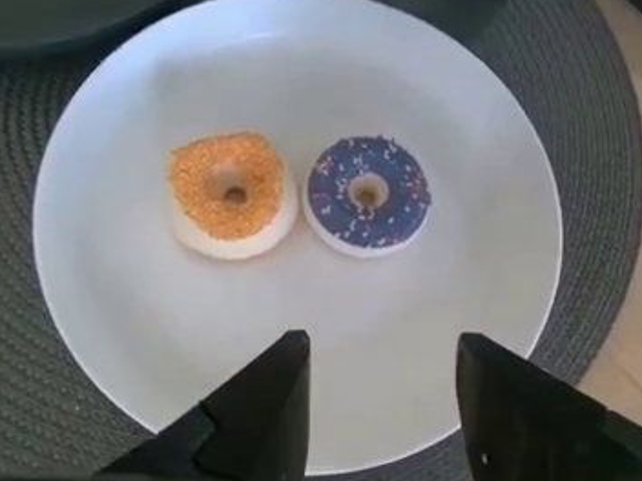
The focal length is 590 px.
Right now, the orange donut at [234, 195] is 12.7 cm from the gripper tips.
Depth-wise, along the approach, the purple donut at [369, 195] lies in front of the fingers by 13.4 cm.
